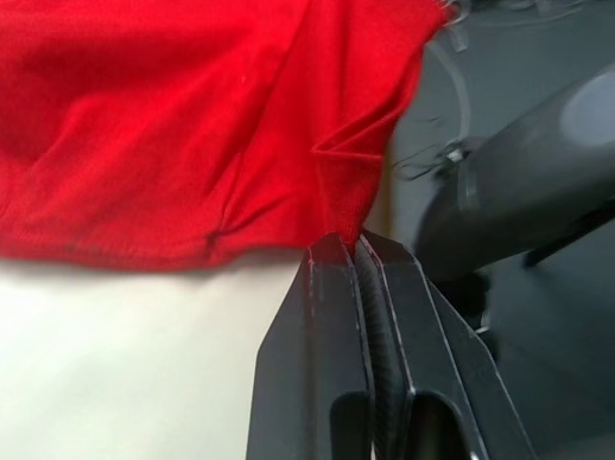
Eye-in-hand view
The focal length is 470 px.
### How much distance separates the camera from the point at (11, 108)? Answer in cm. Roughly is fine. Reply in plain English.
It's roughly 15 centimetres from the lens.

### How far does the camera sit from the point at (36, 56)? Answer in cm. Roughly is fine. Reply in plain English.
It's about 16 centimetres away.

### Are the camera and the point at (5, 36) separated by more than 7 centimetres? (yes/no)
yes

